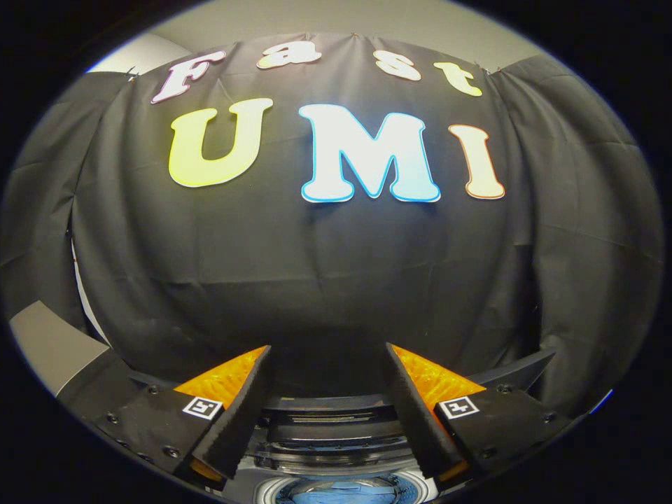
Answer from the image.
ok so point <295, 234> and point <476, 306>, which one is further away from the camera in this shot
point <476, 306>

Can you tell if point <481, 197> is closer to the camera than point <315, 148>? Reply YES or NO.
NO.

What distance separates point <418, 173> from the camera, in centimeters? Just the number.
50.8

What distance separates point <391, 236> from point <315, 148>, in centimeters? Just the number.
29.3

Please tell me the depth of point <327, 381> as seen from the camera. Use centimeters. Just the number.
55.1

